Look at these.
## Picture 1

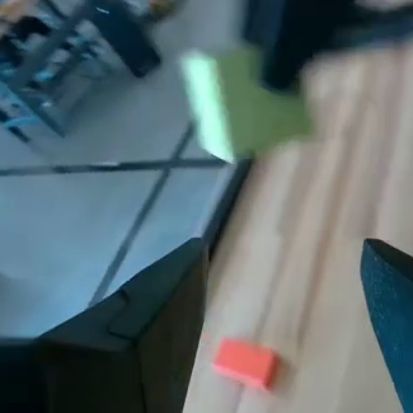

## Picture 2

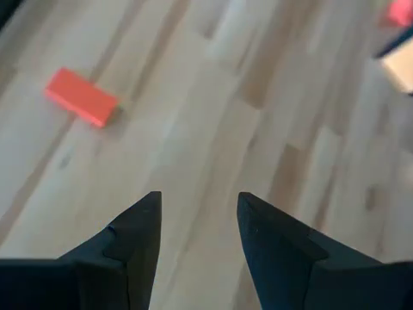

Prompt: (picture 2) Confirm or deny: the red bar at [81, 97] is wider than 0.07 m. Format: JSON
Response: {"estimate": false}

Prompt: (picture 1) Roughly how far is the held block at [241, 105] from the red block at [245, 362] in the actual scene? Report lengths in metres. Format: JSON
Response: {"estimate_m": 0.310}

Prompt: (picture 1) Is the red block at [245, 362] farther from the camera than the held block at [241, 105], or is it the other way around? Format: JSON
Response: {"estimate": "red block"}

